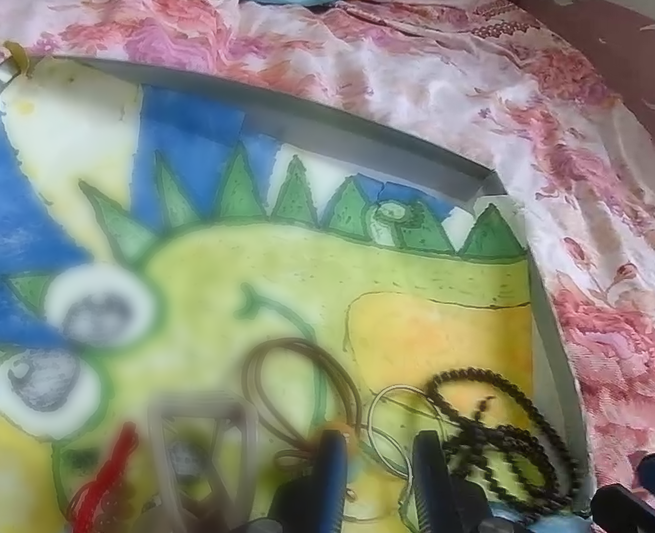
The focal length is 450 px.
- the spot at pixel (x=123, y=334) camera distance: 17.3 centimetres
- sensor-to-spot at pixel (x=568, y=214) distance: 41.4 centimetres
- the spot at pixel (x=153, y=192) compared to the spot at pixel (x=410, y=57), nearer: the spot at pixel (x=153, y=192)
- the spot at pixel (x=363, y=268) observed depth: 24.3 centimetres
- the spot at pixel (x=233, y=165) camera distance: 25.0 centimetres
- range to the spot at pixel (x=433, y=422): 19.6 centimetres
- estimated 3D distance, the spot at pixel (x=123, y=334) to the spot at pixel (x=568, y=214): 41.7 centimetres
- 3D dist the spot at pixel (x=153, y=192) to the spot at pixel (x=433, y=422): 18.2 centimetres
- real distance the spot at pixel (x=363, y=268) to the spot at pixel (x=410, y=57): 56.8 centimetres
